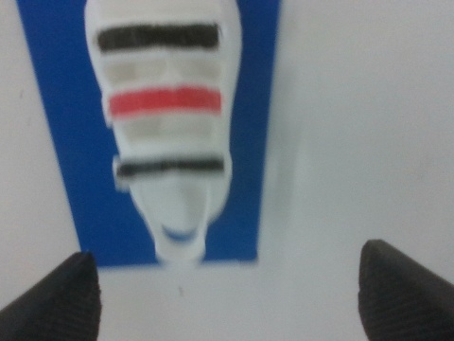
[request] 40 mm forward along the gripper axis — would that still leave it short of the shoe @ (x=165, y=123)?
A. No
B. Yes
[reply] B
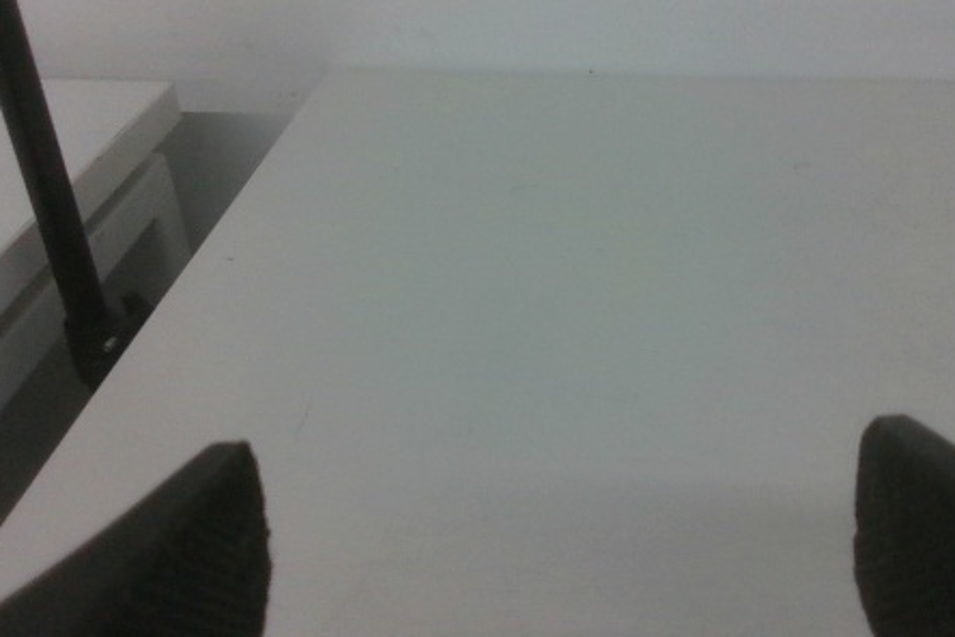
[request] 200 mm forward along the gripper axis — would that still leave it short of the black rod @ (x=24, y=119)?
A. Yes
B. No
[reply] A
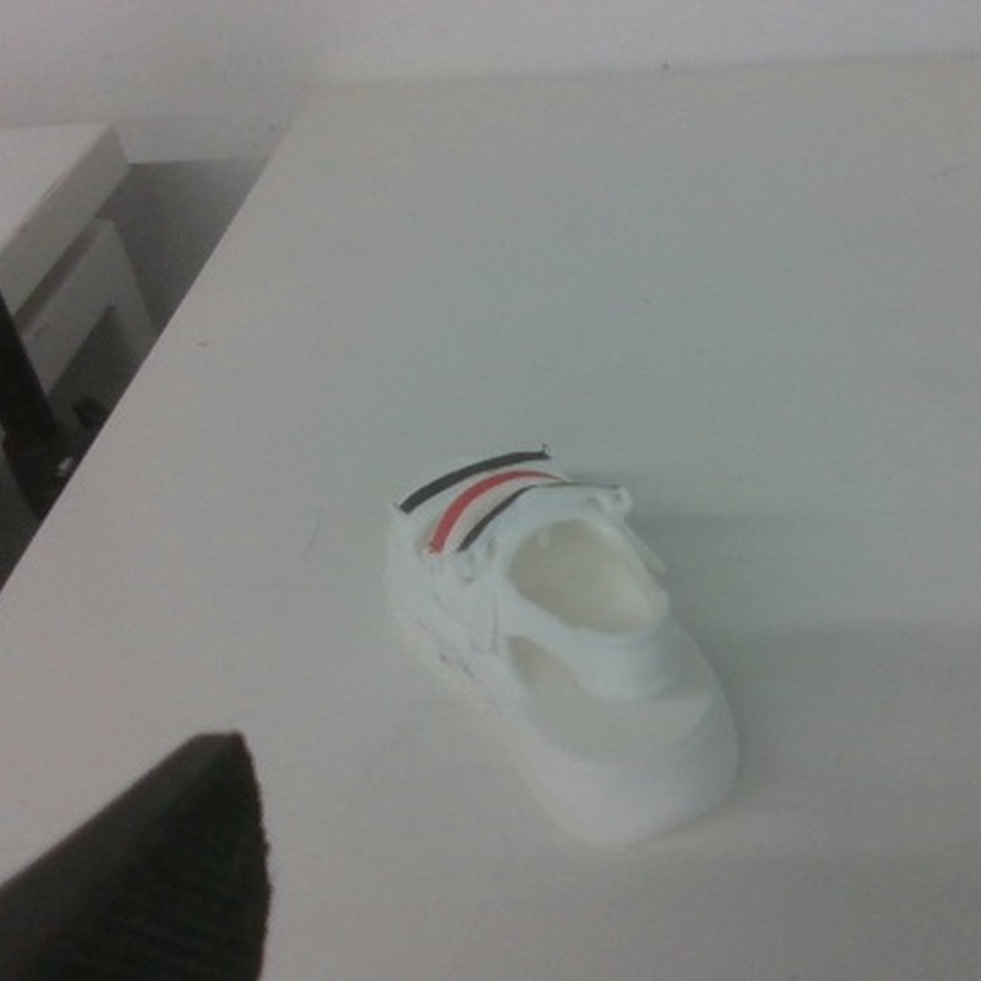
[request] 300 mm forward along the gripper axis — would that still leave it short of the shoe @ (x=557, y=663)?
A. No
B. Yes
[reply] A
